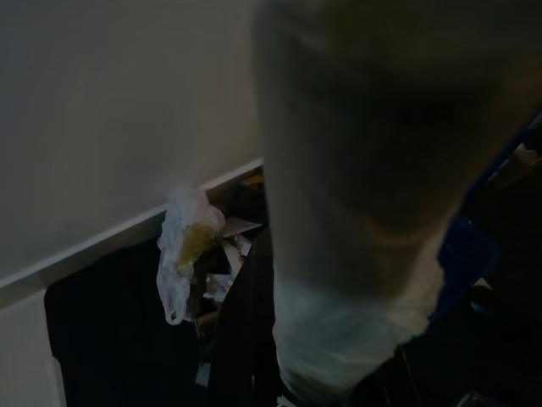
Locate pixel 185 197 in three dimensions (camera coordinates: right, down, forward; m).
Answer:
(-0.179, -0.011, 0.702)

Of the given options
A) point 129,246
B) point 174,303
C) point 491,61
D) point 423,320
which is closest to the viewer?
point 491,61

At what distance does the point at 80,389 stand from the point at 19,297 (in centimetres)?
24.9

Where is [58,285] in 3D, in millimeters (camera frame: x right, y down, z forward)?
(-475, 181, 756)

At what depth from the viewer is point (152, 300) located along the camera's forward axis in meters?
0.722

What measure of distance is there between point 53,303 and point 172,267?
0.326 metres

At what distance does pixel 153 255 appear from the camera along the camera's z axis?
2.497ft

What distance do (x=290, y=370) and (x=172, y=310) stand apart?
0.637m

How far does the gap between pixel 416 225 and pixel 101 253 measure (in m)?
0.816

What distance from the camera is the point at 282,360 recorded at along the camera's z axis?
0.205 ft

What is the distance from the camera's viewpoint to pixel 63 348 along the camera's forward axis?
2.293 feet

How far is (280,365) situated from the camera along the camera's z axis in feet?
0.208

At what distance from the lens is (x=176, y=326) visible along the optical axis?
2.287 ft

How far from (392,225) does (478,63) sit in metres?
0.022

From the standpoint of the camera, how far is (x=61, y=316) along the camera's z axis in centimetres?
72.7

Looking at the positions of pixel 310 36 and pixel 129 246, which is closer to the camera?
pixel 310 36

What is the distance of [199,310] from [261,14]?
70.7 centimetres

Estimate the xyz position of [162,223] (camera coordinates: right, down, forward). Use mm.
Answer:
(-228, 41, 704)

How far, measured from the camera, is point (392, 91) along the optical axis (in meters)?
0.041

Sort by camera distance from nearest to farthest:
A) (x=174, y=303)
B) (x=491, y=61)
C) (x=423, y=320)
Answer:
(x=491, y=61), (x=423, y=320), (x=174, y=303)

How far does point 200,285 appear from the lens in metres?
0.668

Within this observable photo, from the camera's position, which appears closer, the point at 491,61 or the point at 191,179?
the point at 491,61
